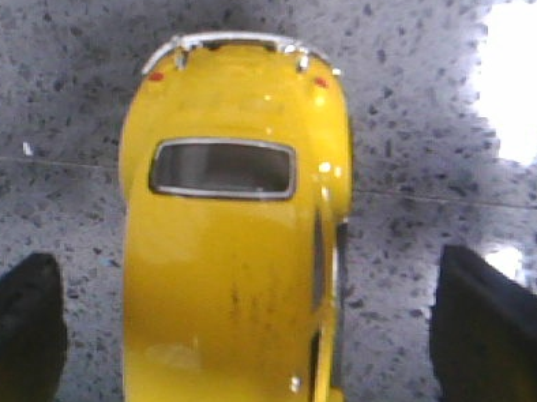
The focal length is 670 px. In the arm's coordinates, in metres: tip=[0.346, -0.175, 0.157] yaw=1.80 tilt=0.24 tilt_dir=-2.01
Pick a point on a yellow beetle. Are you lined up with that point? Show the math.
Yellow beetle: pixel (236, 166)
Spot straight below the gripper: (239, 331)
Gap right in the picture ≈ -0.003 m
Gap up in the picture ≈ 0.027 m
Picture right, in the arm's axes = (cos(yaw), sin(yaw)) = (cos(1.80), sin(1.80)) = (-0.227, 0.974)
Picture up, in the arm's axes = (-sin(yaw), cos(yaw)) = (-0.974, -0.227)
Move = gap right × picture right + gap up × picture up = -0.003 × (-0.227, 0.974) + 0.027 × (-0.974, -0.227) = (-0.026, -0.009) m
New position = tip + move = (0.346, -0.175) + (-0.026, -0.009) = (0.320, -0.184) m
Distance to move = √((-0.026)² + (-0.009)²) = 0.028 m
Lined up (within 0.02 m)? 0.028 ≥ 0.02, so no
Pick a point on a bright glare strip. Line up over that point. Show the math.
Bright glare strip: pixel (521, 51)
Spot straight below the gripper: (239, 331)
Gap right in the picture ≈ 0.049 m
Gap up in the picture ≈ 0.047 m
Picture right, in the arm's axes = (cos(yaw), sin(yaw)) = (cos(1.80), sin(1.80)) = (-0.227, 0.974)
Picture up, in the arm's axes = (-sin(yaw), cos(yaw)) = (-0.974, -0.227)
Move = gap right × picture right + gap up × picture up = 0.049 × (-0.227, 0.974) + 0.047 × (-0.974, -0.227) = (-0.057, 0.037) m
New position = tip + move = (0.346, -0.175) + (-0.057, 0.037) = (0.289, -0.138) m
Distance to move = √((-0.057)² + 0.037²) = 0.068 m
Lined up already (within 0.02 m)? 0.068 ≥ 0.02, so no
